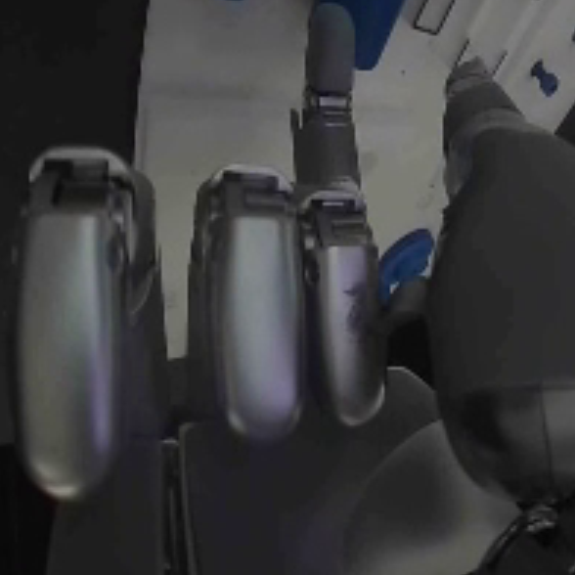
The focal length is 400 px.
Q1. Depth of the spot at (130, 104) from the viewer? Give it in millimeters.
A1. 154 mm

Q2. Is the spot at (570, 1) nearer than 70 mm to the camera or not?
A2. no

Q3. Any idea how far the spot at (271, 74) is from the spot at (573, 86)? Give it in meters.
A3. 0.295 m

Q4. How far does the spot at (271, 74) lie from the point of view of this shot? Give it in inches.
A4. 6.5 in

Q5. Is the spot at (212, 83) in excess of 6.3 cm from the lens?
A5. yes

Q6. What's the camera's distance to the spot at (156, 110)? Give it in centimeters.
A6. 14.8 cm

